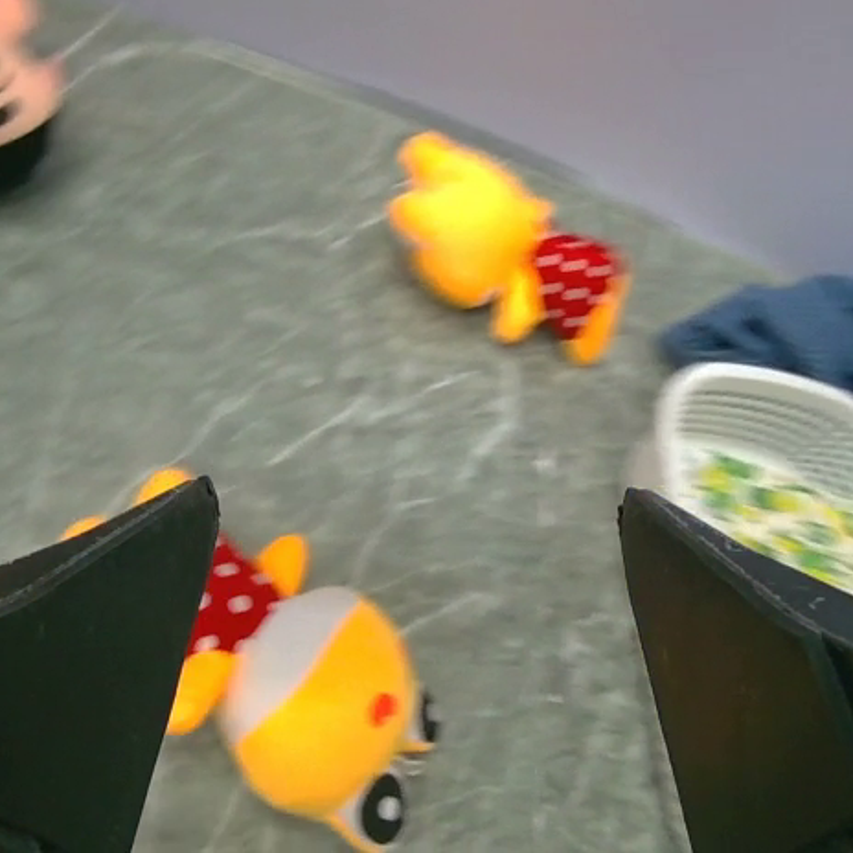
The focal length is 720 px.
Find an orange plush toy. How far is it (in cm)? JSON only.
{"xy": [307, 677], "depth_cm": 31.8}
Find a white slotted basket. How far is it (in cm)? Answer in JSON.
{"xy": [769, 416], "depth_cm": 55.5}
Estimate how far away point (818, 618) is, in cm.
8.1
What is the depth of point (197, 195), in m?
0.505
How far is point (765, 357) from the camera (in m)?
0.599
